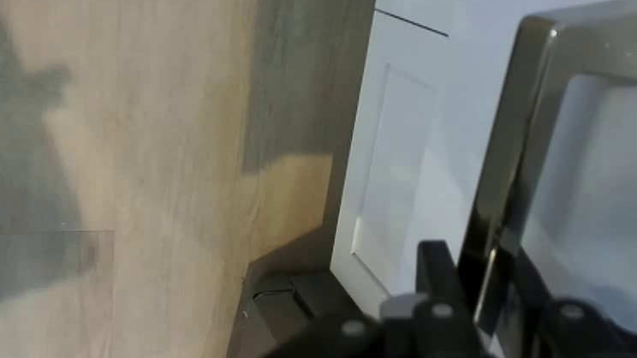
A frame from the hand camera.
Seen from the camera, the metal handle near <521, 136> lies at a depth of 14 centimeters.
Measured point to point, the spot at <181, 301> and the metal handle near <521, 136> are 92 centimeters apart.
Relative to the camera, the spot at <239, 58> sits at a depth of 88 centimeters.
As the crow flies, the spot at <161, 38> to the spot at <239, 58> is 11 centimeters.
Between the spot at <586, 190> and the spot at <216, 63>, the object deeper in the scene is the spot at <216, 63>.
